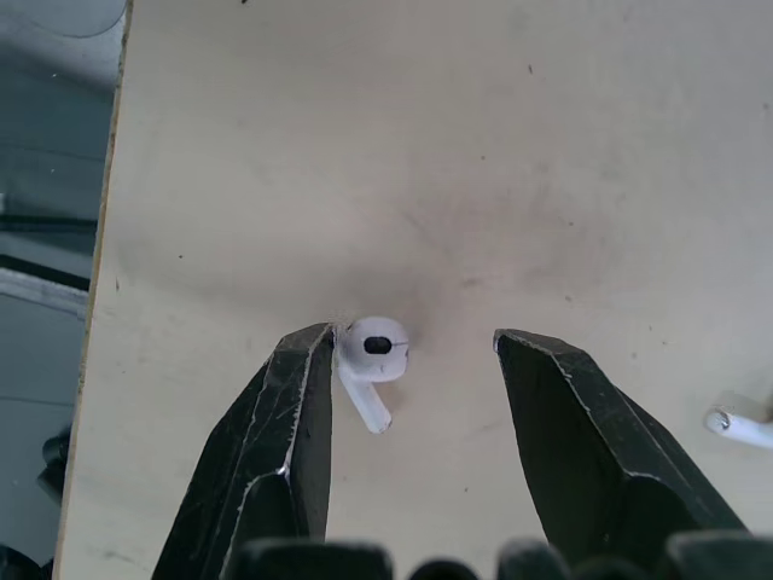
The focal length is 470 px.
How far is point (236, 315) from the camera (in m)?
0.112
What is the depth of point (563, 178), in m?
0.107
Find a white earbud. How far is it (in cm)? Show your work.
Location: (371, 347)
Edge pixels: (339, 375), (401, 375)
Span in the image = 401 - 339 = 62 px
Real span ~ 1.5 cm
Distance from the camera = focal length * real span / span in the image = 470 * 1.5 / 62 = 11.4 cm
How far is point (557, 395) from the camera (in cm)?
7.3
